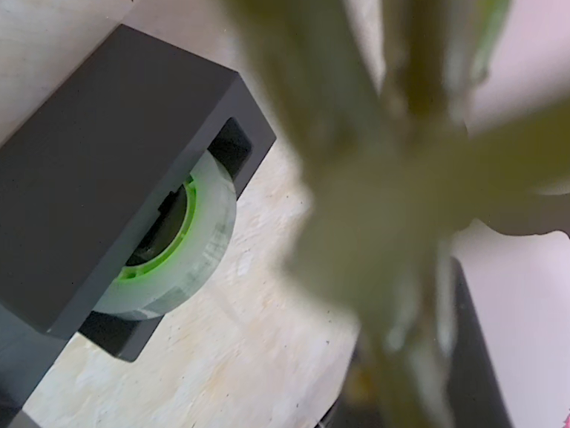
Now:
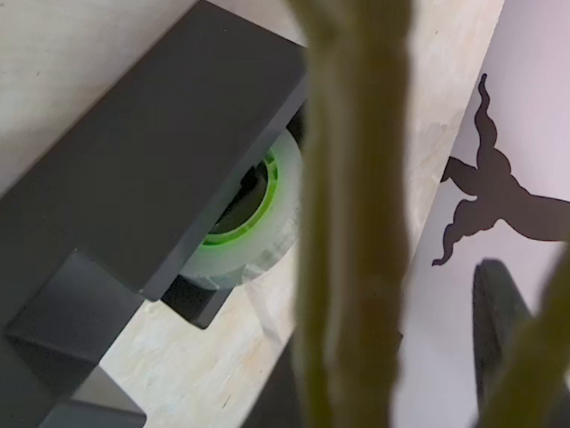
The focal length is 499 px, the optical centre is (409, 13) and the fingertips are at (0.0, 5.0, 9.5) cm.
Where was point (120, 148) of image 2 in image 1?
[33, 184]
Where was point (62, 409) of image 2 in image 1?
out of view
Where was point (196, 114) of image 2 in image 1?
[114, 142]
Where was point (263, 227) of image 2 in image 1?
[185, 250]
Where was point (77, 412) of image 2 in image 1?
out of view
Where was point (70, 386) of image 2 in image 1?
out of view
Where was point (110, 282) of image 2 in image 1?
[17, 325]
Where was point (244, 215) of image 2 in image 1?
[164, 242]
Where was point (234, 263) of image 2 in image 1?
[157, 291]
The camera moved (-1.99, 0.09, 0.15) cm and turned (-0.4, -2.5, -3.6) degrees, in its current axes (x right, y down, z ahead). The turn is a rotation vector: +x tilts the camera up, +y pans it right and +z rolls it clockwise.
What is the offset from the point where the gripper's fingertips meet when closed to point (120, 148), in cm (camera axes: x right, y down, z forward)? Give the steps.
Match in image 1: (33, 184)
Lens distortion: small
Without the rotation = (33, 184) rotated by (0.4, 2.5, 3.6) degrees = (57, 152)
Shift in x = 57 - 120 = -63 px
Pixels from centre = 57 - 409 = -352 px
Depth = (focal length * move right - pixels from centre * move ahead) / shift = (499 * (-1.99) - (-352) * 0.15) / (-63) = (-993.01 - (-52.8)) / (-63) = -940.21 / (-63) = 14.9 cm
Right of the camera ≈ -8.7 cm
Down from the camera ≈ 3.8 cm
From the fingertips = (right, down, depth) - fingertips = (-8.7, 3.8, 14.9) - (0.0, 5.0, 9.5) = (-8.7, -1.2, 5.4) cm
Would closing now pinch that exact spot? no
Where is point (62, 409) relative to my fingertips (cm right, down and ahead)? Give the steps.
Match in image 1: out of view, so can't triangulate
Depth ≈ 11.3 cm
Right of the camera ≈ -7.9 cm
Down from the camera ≈ 8.4 cm
From the fingertips = (right, down, depth) - fingertips = (-7.9, 8.4, 11.3) - (0.0, 5.0, 9.5) = (-7.9, 3.4, 1.8) cm
Would closing now pinch that exact spot? no
